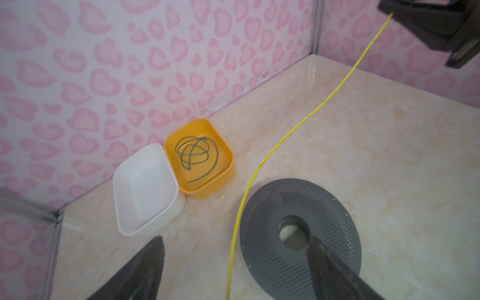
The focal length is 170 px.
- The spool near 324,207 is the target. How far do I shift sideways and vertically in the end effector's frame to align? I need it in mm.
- You'd move 171 mm right and 140 mm down.
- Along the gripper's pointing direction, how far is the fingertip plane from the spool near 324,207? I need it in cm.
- The spool near 324,207: 16.9 cm.
